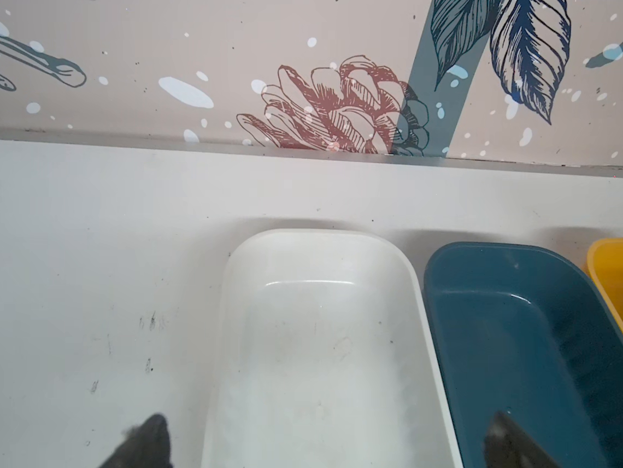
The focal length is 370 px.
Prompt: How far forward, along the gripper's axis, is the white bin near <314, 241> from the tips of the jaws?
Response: Around 233 mm

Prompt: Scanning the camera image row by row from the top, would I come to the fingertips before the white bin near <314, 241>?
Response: No

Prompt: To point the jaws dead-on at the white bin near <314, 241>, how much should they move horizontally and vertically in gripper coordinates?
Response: Left 9 mm, down 81 mm

